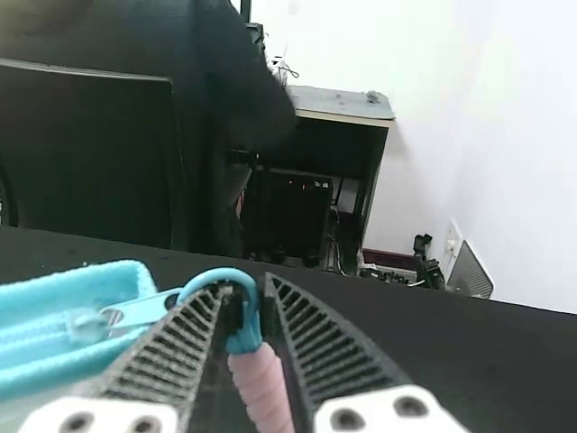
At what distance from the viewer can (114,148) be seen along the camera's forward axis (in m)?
0.685

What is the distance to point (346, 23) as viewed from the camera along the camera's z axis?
1.547m

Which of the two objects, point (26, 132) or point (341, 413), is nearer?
point (341, 413)

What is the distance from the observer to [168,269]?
42.3cm

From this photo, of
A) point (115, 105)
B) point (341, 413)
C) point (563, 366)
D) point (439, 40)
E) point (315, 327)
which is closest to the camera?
point (341, 413)

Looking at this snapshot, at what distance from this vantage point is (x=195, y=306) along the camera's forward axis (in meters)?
0.112

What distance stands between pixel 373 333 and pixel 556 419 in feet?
0.472

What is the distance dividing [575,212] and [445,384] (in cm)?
61.9

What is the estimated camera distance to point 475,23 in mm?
1363

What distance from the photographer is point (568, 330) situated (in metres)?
0.379

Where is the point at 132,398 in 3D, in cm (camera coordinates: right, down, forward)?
(-2.9, 3.6, 7.9)

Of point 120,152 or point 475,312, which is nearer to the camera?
point 475,312

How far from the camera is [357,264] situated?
157.8 centimetres

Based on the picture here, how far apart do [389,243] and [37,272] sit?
150.9cm

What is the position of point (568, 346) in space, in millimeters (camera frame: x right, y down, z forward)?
(252, 119, 360)

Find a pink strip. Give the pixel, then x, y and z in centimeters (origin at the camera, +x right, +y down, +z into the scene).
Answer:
(260, 389), at (-0.8, 5.9, 13.7)

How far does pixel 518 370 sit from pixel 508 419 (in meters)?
0.054

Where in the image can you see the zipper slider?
[100,319]

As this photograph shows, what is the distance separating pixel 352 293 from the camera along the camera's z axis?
407mm
